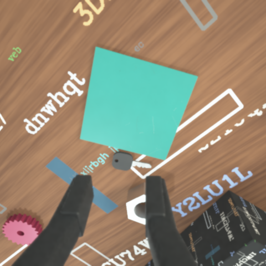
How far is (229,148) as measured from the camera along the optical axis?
221 millimetres

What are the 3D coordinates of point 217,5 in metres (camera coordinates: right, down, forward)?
(0.065, -0.098, 0.166)

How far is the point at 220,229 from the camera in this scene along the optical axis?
22.4 cm

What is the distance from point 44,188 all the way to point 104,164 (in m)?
0.08

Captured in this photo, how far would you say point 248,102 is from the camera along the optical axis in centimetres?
19.8

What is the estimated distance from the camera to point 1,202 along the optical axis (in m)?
0.27

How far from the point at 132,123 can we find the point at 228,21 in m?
0.12

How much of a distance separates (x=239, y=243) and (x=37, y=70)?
0.783 ft

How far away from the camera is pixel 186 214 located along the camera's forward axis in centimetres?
26.4

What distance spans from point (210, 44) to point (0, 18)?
0.561 ft

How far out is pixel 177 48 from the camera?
0.595ft

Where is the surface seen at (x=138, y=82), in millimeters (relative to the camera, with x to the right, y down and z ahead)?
(5, -44, 194)

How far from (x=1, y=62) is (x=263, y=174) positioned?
0.28 m

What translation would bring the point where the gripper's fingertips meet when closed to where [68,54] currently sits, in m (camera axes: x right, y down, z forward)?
(-0.049, -0.090, 0.094)

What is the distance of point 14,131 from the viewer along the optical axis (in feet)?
0.74

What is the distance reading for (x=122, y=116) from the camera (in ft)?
0.69

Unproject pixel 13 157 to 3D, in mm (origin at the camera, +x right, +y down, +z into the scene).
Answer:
(-129, 27, 241)

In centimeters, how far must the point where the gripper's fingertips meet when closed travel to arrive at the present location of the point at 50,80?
14.4

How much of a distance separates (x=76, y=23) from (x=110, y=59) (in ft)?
0.12

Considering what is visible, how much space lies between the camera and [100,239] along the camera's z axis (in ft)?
0.96
